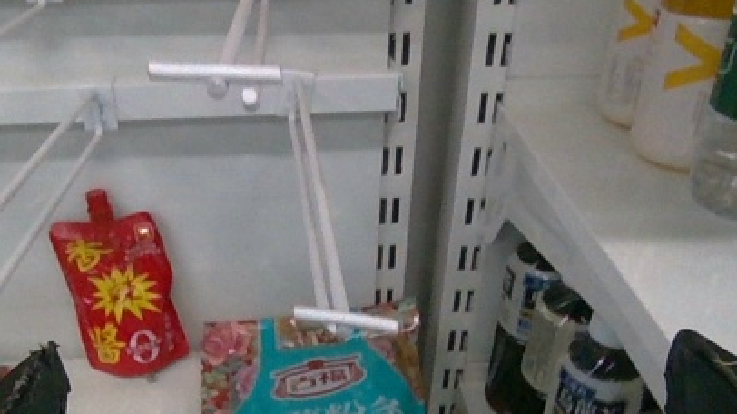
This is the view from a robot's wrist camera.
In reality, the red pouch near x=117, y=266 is 3.5 inches wide.
